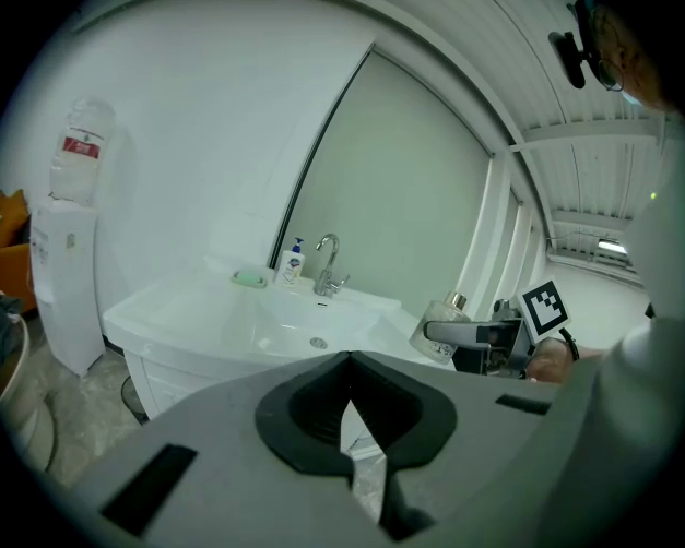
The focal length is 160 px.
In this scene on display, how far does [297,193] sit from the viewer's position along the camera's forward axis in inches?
30.32

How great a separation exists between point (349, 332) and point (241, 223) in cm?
65.4

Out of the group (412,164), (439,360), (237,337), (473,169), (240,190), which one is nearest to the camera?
(439,360)

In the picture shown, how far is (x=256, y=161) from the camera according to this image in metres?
0.552

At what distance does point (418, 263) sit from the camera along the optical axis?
1138 millimetres

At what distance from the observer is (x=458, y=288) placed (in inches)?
54.73

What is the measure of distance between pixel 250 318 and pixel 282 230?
49.6cm

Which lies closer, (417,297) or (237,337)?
(237,337)

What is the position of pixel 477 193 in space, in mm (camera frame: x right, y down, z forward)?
(1320, -784, 1238)

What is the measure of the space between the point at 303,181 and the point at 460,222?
1.304 meters

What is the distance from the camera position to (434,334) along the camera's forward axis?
19.5cm

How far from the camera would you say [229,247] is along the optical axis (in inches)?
23.75

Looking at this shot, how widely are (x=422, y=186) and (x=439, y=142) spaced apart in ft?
1.540

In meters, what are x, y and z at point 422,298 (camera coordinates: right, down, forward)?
(0.637, 0.198, 1.233)

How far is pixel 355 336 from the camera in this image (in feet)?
2.355

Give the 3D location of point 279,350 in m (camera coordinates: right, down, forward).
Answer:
(-0.204, 0.248, 0.485)

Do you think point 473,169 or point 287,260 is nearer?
point 287,260

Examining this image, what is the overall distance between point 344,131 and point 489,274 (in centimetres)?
172.7

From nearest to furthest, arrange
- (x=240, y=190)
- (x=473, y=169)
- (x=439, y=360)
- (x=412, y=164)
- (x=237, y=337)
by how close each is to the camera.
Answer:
(x=439, y=360) → (x=237, y=337) → (x=240, y=190) → (x=412, y=164) → (x=473, y=169)

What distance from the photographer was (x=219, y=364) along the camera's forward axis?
0.672ft

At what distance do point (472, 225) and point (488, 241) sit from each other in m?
0.220

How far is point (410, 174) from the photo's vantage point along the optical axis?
0.952m

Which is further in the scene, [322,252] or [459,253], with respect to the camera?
[459,253]
